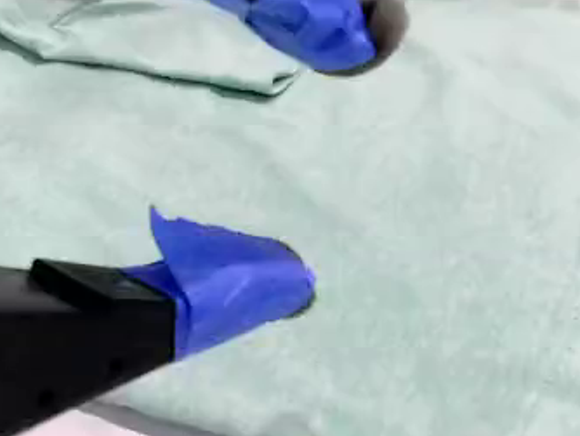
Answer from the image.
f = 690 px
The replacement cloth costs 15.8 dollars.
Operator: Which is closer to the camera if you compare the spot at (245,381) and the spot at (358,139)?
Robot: spot at (245,381)
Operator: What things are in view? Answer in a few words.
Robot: Two blue-wrapped gripper fingers and pale green cloth.
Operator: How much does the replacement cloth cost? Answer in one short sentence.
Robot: The replacement cloth costs 15.8 dollars.
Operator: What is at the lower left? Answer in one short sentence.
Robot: It is a black gripper finger with a blue-wrapped tip.
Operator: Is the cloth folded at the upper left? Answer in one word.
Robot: Yes
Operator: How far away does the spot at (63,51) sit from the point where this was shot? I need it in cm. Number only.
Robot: 38.1
